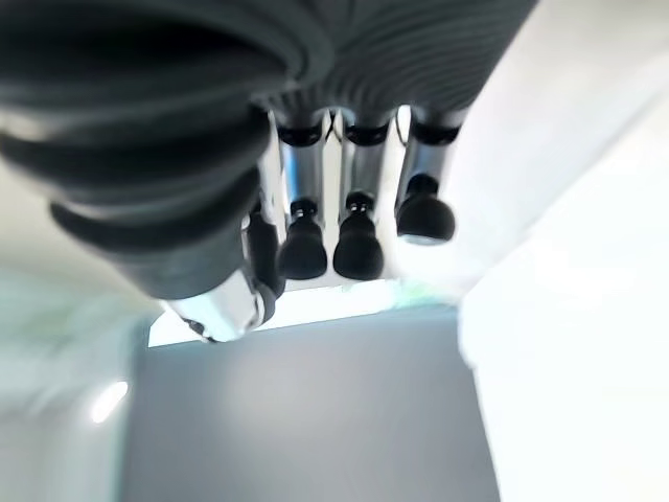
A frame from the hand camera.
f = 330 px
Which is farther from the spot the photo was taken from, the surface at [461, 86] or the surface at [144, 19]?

the surface at [461, 86]

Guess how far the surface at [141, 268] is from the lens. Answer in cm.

roughly 6.3cm

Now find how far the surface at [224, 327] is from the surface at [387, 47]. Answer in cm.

roughly 8.1cm

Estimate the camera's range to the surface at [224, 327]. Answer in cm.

roughly 9.8cm

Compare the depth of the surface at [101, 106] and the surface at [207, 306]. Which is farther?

the surface at [207, 306]

